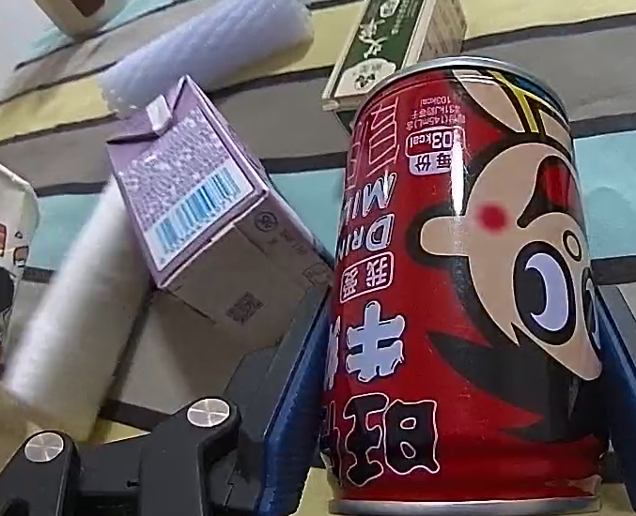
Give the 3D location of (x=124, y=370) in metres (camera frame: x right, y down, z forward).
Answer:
(-0.072, 0.042, 0.202)

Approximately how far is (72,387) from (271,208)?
0.342 feet

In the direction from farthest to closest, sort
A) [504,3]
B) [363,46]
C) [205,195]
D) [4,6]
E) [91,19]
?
[4,6] > [91,19] > [504,3] > [363,46] > [205,195]

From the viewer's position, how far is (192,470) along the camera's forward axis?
0.073 meters

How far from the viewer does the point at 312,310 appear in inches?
4.32

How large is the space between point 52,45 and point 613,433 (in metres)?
0.509

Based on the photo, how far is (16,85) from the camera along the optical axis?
0.441 meters

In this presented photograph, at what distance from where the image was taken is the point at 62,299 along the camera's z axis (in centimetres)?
19.0

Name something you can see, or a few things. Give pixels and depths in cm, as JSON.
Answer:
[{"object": "small green box", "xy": [391, 42], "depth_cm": 17.6}, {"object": "red milk drink can", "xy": [464, 286], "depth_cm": 8.5}]

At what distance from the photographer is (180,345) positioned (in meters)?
0.194

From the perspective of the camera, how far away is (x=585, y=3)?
18.4cm

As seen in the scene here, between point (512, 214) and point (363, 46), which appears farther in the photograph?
point (363, 46)

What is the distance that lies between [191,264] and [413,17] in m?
0.110

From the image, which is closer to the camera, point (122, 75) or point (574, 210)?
point (574, 210)

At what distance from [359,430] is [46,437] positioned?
0.048 metres

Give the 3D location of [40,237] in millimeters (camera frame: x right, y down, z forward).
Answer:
(-147, -5, 280)

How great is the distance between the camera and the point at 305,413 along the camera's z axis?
0.307 ft

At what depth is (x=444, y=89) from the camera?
0.340 feet
